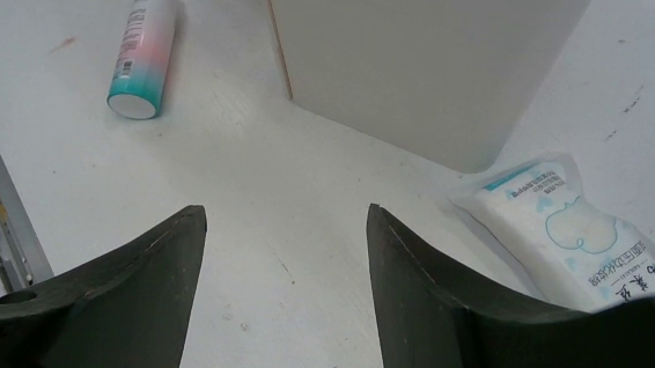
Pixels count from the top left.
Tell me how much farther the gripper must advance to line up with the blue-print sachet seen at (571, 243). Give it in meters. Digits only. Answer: 0.067
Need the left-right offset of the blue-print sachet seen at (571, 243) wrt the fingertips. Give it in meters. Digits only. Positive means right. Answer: 0.180
